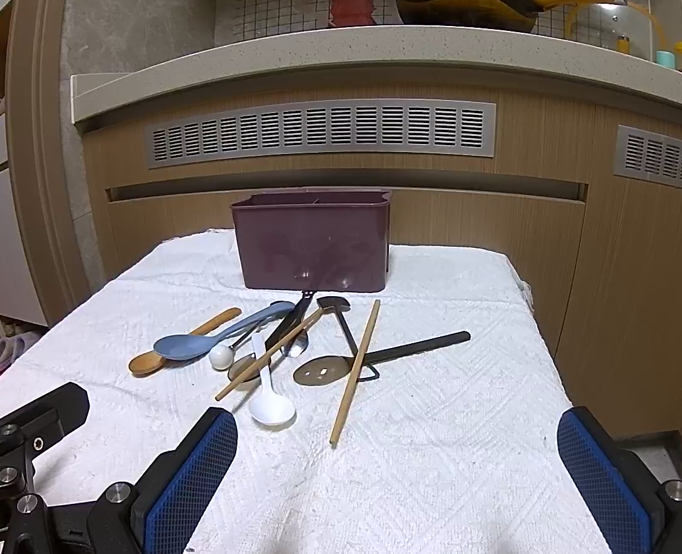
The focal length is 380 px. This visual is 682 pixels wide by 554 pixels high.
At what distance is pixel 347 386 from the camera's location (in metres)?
0.289

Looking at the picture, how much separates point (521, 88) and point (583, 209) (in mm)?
208

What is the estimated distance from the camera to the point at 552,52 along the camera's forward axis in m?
0.393

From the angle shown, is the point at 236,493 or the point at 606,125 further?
the point at 606,125

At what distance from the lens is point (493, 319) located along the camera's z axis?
37.3 cm

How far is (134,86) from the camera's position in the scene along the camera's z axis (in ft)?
1.810

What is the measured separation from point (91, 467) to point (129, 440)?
41mm

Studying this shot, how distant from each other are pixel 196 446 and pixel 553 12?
1237mm

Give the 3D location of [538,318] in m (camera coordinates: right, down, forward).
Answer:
(0.331, 0.069, 0.576)

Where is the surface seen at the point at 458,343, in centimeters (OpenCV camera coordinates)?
(11.0, 6.2, 34.2)

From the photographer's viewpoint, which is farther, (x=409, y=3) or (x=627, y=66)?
(x=409, y=3)

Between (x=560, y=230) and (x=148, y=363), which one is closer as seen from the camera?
(x=148, y=363)

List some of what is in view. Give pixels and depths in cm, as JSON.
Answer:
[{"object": "pan", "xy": [461, 8], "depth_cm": 56.4}, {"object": "wooden spoon", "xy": [147, 363], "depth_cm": 32.8}, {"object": "white spoon", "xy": [269, 400], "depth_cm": 28.2}, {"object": "blue spoon", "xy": [213, 338], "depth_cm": 36.6}, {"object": "dark purple holder box", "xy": [312, 242], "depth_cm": 43.4}]

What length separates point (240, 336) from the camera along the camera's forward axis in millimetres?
378

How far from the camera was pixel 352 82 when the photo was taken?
506 millimetres

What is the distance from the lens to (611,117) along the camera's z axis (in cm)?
42.3

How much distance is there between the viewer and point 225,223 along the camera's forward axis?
648 mm

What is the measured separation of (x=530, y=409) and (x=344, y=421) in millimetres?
142
